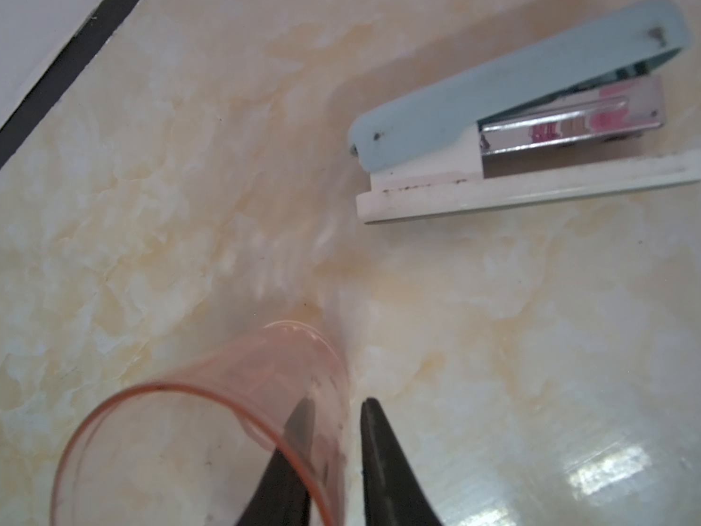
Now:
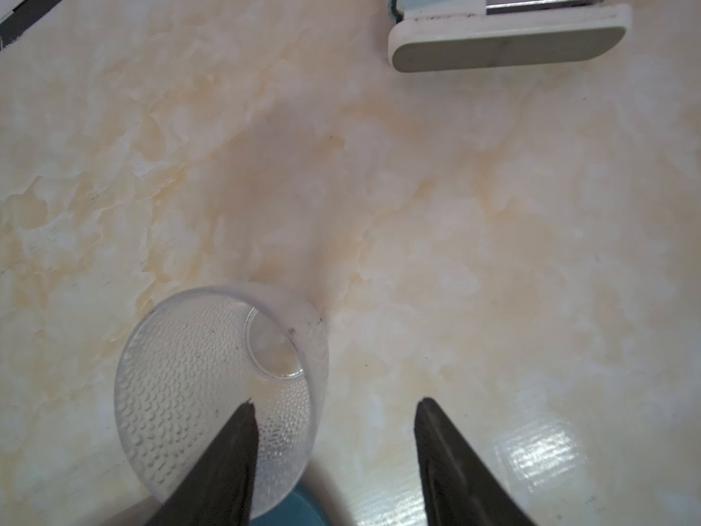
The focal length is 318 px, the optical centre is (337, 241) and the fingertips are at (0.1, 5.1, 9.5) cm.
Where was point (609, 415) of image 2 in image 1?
out of view
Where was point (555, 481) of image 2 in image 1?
out of view
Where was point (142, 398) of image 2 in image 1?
out of view
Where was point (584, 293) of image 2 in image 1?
[665, 512]
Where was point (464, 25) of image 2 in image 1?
[452, 194]
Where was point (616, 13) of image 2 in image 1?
[685, 164]
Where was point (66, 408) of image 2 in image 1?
out of view
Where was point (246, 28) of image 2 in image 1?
[194, 178]
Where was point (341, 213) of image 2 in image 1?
[328, 399]
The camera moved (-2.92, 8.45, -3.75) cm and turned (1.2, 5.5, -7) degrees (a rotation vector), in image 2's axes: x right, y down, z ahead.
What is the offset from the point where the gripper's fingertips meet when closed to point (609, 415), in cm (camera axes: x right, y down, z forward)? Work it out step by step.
In image 1: out of view, so can't triangulate
Depth by eye ≈ 16.1 cm
Right of the camera ≈ 13.9 cm
Down from the camera ≈ 8.3 cm
Offset = (right, down, depth) - fingertips = (13.9, 8.3, 16.1) - (0.1, 5.1, 9.5) = (13.8, 3.2, 6.6) cm
Between the fingers? no
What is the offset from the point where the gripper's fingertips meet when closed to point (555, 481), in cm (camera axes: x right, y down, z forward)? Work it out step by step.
In image 1: out of view, so can't triangulate
Depth by eye ≈ 16.4 cm
Right of the camera ≈ 11.3 cm
Down from the camera ≈ 11.6 cm
Offset = (right, down, depth) - fingertips = (11.3, 11.6, 16.4) - (0.1, 5.1, 9.5) = (11.2, 6.5, 6.9) cm
Between the fingers? no
